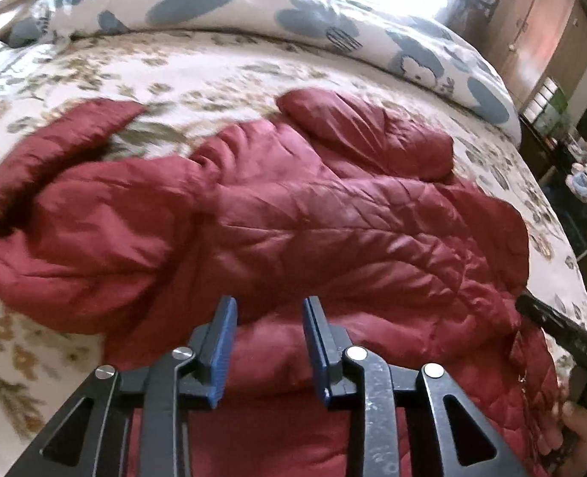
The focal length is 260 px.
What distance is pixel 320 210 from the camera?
16.1 centimetres

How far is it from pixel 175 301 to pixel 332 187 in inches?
4.77

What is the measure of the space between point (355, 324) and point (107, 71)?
536 mm

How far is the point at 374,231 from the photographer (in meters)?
0.169

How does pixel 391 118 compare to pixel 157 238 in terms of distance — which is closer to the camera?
pixel 157 238

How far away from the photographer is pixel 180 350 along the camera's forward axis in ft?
0.240

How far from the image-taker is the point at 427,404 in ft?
0.185

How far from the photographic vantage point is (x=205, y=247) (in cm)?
13.8

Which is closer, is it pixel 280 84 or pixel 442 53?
pixel 280 84

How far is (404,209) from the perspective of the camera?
0.189 m

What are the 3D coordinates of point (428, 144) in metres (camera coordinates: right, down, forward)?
(0.181, -0.122, 0.302)

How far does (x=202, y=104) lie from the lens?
0.311 m

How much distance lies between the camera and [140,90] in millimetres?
298

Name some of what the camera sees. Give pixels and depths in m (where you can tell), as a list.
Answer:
- red puffy jacket (303, 229): 0.152 m
- brown wooden cupboard (537, 33)

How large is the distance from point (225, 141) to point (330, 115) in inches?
5.06

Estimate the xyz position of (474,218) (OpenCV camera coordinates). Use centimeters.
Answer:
(19.1, -2.0, 22.9)

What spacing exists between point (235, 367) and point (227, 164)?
13.1cm
